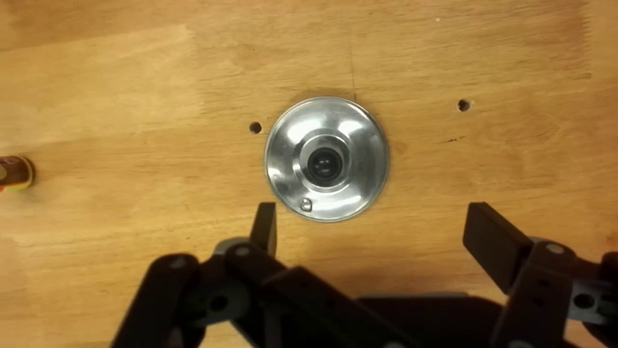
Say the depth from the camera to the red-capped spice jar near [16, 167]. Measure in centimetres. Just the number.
28.4
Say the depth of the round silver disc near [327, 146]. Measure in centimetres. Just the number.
25.6
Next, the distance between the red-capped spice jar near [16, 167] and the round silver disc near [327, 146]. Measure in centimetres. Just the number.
25.0
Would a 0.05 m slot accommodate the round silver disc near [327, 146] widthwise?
No.
